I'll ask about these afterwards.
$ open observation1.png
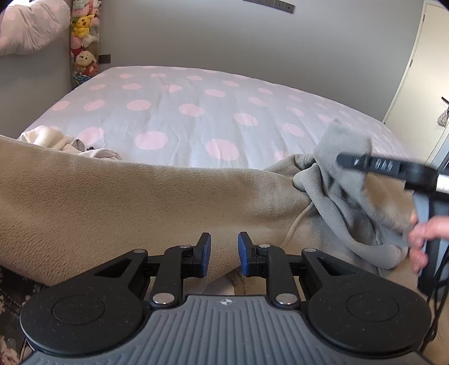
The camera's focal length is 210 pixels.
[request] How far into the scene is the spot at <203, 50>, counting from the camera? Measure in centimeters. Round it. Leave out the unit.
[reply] 137
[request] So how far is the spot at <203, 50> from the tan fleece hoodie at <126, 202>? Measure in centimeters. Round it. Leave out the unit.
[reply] 163
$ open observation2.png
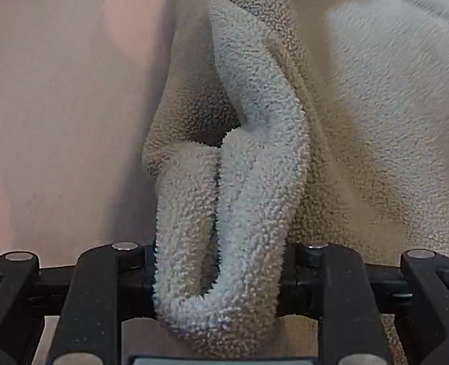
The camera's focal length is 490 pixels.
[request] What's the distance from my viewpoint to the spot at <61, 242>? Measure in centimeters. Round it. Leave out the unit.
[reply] 22
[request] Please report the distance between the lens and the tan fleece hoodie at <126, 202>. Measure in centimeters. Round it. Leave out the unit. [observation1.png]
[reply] 18
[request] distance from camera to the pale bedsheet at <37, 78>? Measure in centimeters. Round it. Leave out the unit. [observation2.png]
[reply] 24
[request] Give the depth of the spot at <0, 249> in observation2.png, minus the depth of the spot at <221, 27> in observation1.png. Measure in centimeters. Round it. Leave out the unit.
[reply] -104
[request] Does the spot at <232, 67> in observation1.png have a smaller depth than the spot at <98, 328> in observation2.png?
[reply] No.
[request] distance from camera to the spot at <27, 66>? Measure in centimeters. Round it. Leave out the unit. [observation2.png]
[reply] 24
